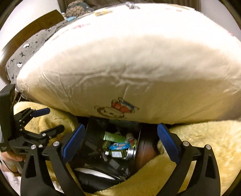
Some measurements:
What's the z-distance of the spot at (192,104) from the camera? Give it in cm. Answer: 12.3 cm
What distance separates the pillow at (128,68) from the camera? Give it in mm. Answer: 115 mm
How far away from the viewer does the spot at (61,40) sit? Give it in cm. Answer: 18.1 cm
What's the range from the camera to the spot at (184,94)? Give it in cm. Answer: 11.5 cm
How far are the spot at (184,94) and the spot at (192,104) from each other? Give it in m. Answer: 0.032 m
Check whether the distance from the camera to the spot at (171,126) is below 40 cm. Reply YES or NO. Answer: YES
